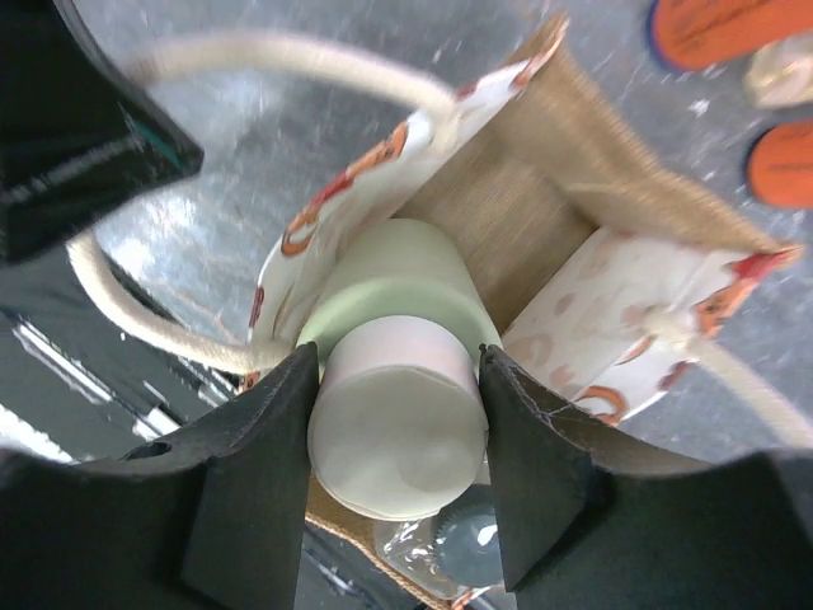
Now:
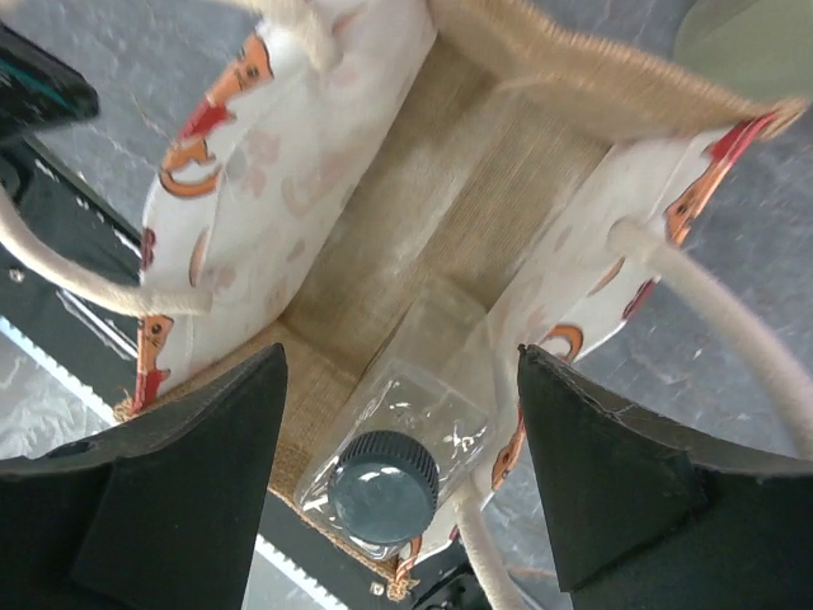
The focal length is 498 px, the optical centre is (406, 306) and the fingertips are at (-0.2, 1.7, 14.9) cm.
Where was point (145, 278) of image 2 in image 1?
[252, 336]
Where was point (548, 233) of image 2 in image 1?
[540, 293]
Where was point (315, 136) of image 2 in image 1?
[375, 196]
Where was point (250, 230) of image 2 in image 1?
[313, 280]
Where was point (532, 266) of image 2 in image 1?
[531, 322]
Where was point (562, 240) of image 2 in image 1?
[563, 305]
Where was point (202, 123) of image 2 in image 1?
[332, 192]
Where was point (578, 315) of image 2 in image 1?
[613, 380]
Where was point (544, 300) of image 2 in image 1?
[564, 360]
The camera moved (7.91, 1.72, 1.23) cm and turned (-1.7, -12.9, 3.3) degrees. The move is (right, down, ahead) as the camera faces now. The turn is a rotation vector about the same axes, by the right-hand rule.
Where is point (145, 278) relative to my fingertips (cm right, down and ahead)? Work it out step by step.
Match in image 1: (252, 336)
Lens distortion: small
Corrected for the turn = (252, 336) rotated by (1.7, 12.9, -3.3) degrees = (370, 325)
Shift in x = 370 - 145 = 225 px
Pixels from centre = 370 - 406 = -36 px
Depth = (focal length * move right - pixels from centre * move ahead) / shift = (498 * 7.91 - (-36) * 1.23) / 225 = (3939.18 - (-44.28)) / 225 = 3983.46 / 225 = 17.7 cm
Right of the camera = (x - centre x) * depth / focal length = (145 - 406) * 17.7 / 498 = -9.3 cm
Down from the camera = (y - centre y) * depth / focal length = (278 - 306) * 17.7 / 498 = -1.0 cm
Offset = (right, down, depth) - fingertips = (-9.3, -1.0, 17.7) - (-0.2, 1.7, 14.9) = (-9.1, -2.7, 2.8) cm
Between the fingers? no
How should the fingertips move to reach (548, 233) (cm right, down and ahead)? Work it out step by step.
Match in image 1: (540, 293)
Lens distortion: small
Corrected for the turn = (540, 293) rotated by (1.7, 12.9, -3.3) degrees = (669, 264)
Shift in x = 669 - 548 = 121 px
Pixels from centre = 669 - 406 = 263 px
Depth = (focal length * move right - pixels from centre * move ahead) / shift = (498 * 7.91 - 263 * 1.23) / 121 = (3939.18 - 323.49) / 121 = 3615.69 / 121 = 29.9 cm
Right of the camera = (x - centre x) * depth / focal length = (548 - 406) * 29.9 / 498 = 8.5 cm
Down from the camera = (y - centre y) * depth / focal length = (233 - 306) * 29.9 / 498 = -4.4 cm
Offset = (right, down, depth) - fingertips = (8.5, -4.4, 29.9) - (-0.2, 1.7, 14.9) = (8.7, -6.1, 15.0) cm
Between the fingers? no
